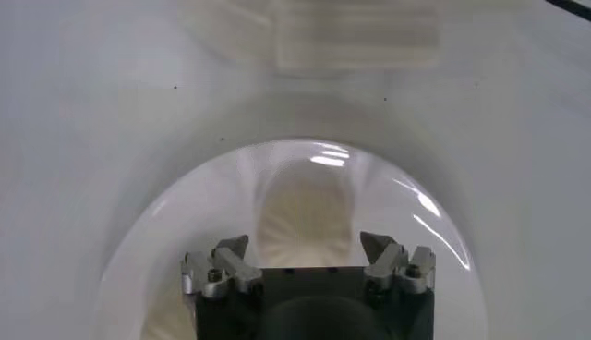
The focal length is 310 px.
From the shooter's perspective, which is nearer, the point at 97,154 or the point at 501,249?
the point at 97,154

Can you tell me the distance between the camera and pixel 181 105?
264 mm

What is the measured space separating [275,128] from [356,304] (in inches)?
6.85

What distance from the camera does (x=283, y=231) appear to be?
0.841 ft

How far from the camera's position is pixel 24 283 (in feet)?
0.792

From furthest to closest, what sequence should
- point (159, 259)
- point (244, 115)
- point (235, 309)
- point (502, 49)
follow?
point (502, 49), point (244, 115), point (159, 259), point (235, 309)

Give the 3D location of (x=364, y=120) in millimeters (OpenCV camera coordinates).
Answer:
(62, -51, 281)

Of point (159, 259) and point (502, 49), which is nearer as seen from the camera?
point (159, 259)

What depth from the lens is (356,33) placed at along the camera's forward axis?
284mm

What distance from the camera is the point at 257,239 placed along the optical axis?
0.256m

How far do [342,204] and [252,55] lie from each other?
154mm

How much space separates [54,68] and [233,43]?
15.1 centimetres

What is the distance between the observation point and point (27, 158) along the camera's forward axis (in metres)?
0.248

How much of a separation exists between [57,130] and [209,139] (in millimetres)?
124

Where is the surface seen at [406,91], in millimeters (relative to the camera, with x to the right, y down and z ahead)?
(104, -79, 288)

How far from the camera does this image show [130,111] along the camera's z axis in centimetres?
25.9

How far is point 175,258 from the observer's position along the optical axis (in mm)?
244

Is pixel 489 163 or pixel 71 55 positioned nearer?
pixel 71 55

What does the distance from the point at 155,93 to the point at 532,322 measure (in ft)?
1.337

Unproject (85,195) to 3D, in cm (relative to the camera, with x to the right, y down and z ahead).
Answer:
(-17.6, 1.7, 25.1)

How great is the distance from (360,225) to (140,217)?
0.178m

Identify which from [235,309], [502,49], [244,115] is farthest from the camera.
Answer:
[502,49]

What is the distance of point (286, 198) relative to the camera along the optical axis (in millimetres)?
255
